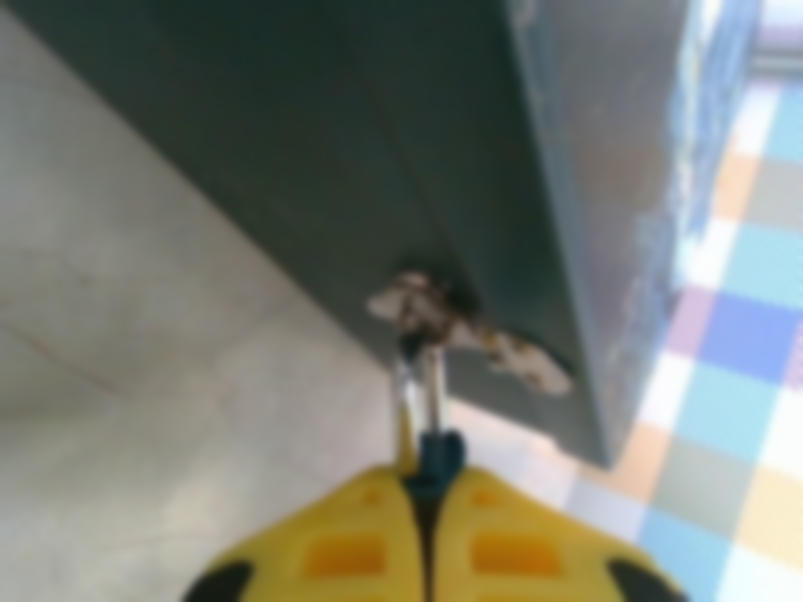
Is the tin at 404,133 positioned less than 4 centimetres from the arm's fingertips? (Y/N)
N.
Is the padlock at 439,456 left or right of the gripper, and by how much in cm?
0.2 centimetres to the right.
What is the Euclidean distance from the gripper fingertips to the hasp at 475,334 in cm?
3.0 centimetres.
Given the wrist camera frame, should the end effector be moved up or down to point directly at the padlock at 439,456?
Up.
